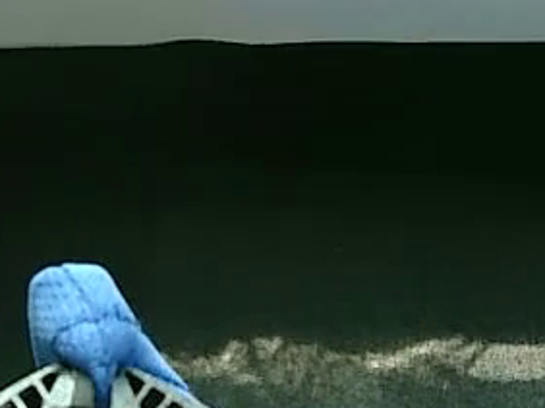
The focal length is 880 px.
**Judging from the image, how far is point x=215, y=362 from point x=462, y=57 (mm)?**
214

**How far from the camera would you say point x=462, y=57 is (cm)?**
47.8

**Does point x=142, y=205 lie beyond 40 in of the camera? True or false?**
False

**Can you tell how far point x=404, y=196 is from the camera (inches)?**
16.9

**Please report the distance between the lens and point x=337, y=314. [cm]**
39.4

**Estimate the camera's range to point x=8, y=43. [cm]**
50.4

